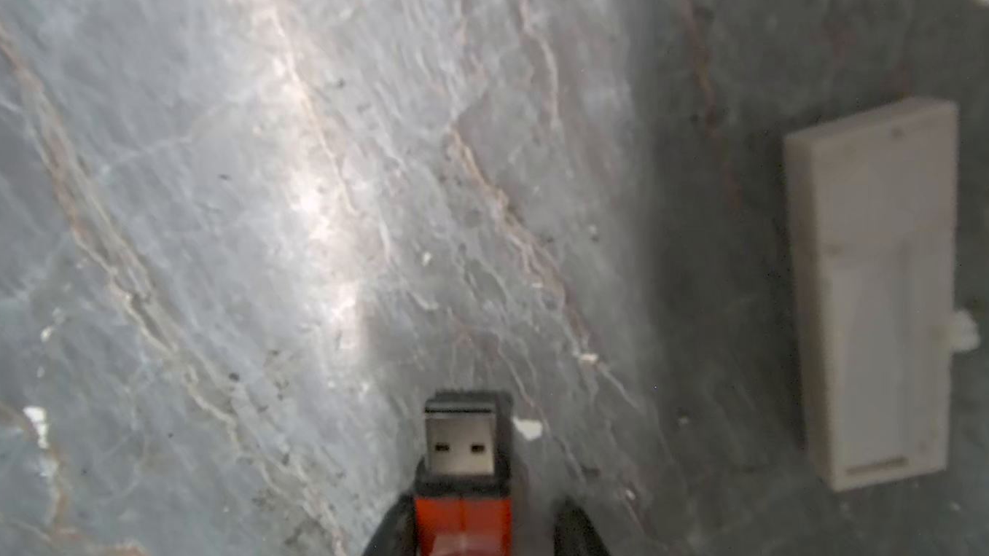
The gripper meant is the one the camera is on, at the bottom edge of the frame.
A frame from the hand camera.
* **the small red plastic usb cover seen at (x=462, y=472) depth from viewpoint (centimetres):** 8.6
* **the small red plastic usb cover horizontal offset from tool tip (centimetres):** left by 0.6
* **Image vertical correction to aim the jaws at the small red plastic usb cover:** up
